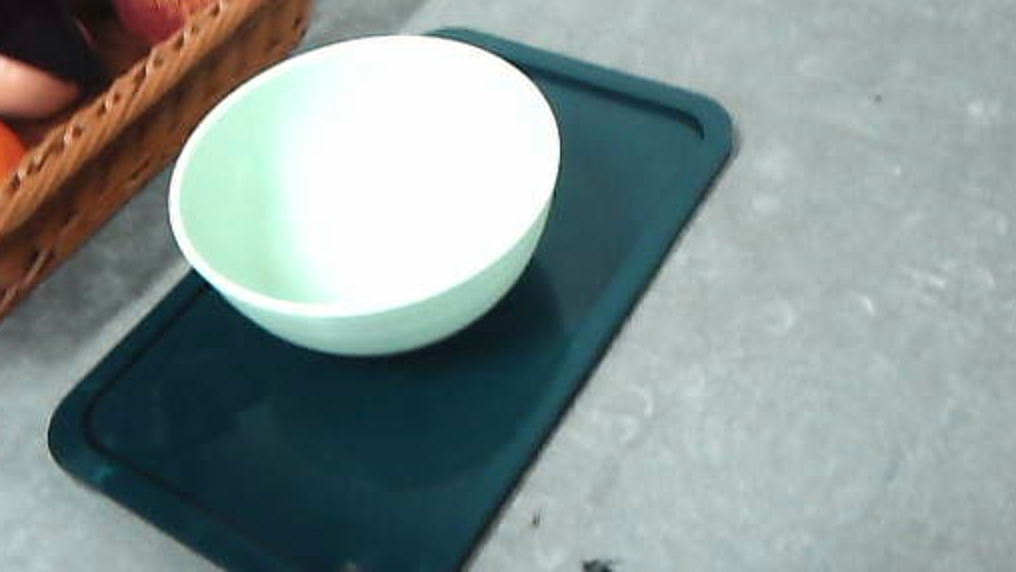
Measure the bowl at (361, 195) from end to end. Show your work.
Real size ~ 12.8 cm
Endpoints: (169, 196), (551, 196)
Apparent size = 551 - 169 = 382 px
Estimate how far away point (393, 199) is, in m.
0.362
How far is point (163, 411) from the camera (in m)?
0.332
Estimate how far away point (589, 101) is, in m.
0.399
